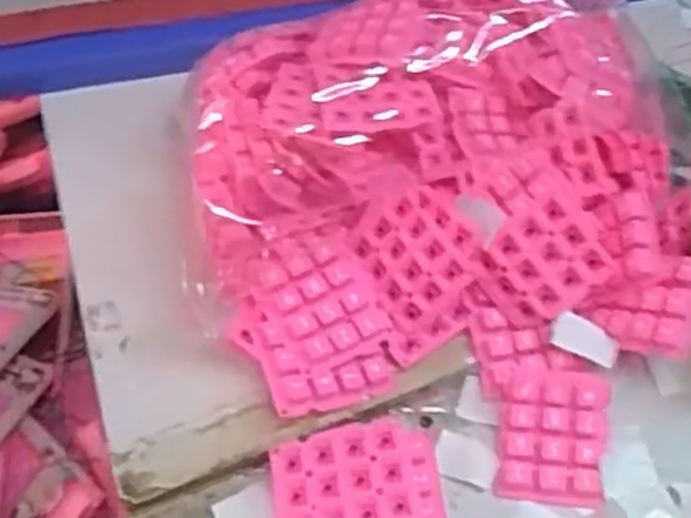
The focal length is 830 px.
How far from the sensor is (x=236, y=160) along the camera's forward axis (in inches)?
16.12

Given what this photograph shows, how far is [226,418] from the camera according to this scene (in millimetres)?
399

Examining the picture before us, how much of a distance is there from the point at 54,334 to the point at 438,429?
1.748 feet

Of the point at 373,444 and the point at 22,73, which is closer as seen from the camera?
the point at 373,444

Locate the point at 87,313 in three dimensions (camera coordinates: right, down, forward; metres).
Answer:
(-0.130, 0.027, 0.448)

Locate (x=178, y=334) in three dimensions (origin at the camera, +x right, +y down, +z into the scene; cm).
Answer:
(-8.1, 3.6, 42.7)

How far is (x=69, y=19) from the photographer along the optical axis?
569 millimetres

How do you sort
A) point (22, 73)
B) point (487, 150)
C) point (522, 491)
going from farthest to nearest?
point (22, 73), point (487, 150), point (522, 491)

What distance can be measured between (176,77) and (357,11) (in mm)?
155

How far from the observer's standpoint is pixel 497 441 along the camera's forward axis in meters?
0.38

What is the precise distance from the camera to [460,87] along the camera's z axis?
0.43 m

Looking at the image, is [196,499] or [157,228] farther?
[157,228]

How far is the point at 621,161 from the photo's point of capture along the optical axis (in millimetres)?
412

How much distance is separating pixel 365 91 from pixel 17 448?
486 millimetres

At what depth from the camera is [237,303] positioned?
0.41 m

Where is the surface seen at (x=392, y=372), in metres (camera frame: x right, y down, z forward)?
(0.024, 0.054, 0.402)

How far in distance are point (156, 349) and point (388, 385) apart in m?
0.12

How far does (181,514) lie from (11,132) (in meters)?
0.78

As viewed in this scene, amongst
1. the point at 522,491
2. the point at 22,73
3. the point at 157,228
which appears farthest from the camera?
the point at 22,73

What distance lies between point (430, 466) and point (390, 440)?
0.02 metres

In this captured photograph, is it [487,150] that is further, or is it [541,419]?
[487,150]

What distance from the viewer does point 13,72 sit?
550mm

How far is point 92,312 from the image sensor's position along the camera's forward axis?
44.8 centimetres
